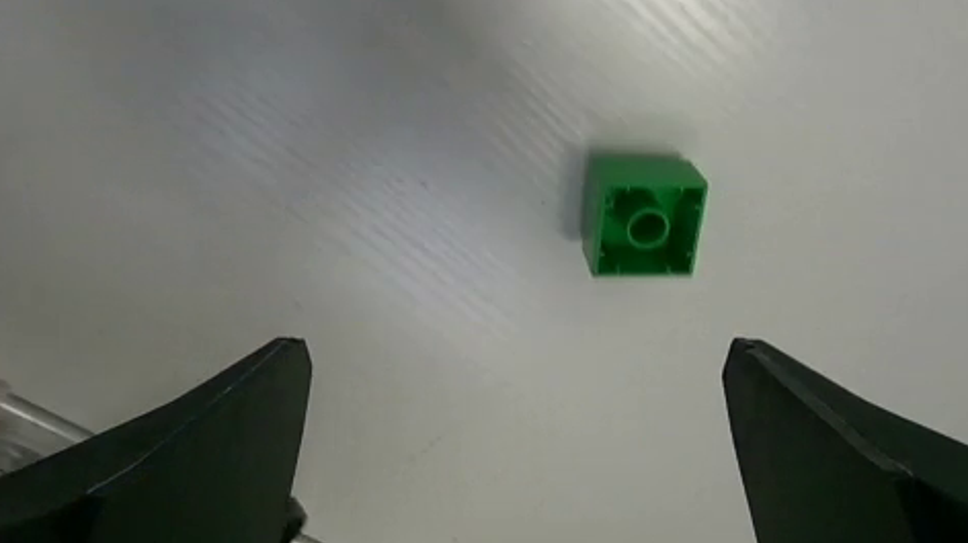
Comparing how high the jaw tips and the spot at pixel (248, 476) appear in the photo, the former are higher.
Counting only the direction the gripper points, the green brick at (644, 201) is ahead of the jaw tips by 81 mm.
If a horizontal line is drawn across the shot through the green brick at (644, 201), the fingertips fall below it.
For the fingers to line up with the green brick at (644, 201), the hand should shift 37 mm to the right.
